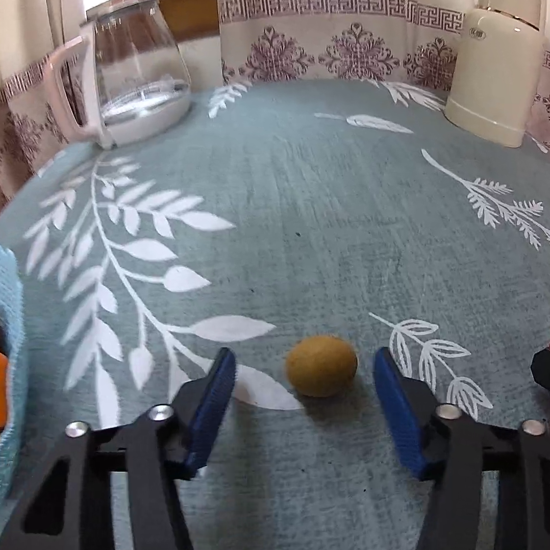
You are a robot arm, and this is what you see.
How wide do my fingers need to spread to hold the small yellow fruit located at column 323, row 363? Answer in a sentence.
My estimate is 2.8 cm.
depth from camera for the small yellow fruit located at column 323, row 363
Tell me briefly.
11.2 cm.
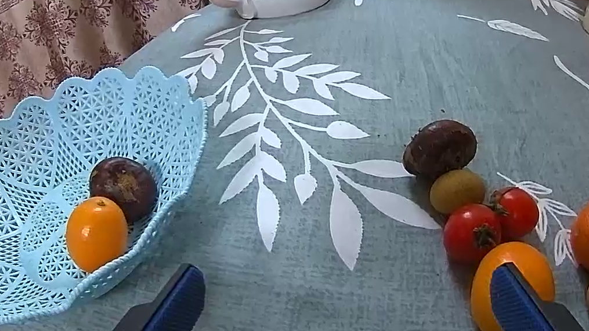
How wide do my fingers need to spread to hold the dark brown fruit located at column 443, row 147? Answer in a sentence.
My estimate is 2.7 cm.
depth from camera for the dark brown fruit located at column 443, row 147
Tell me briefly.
18.4 cm.
